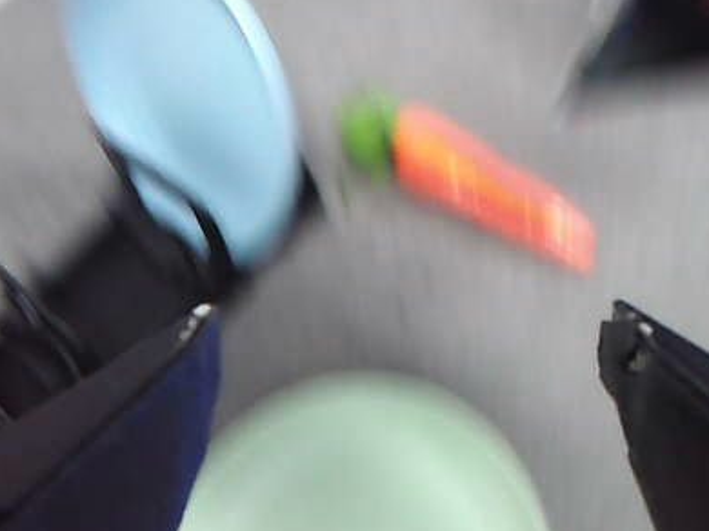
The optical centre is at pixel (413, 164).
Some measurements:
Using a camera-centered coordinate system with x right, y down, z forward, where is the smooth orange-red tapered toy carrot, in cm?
[-0.4, -1.5, 52.0]
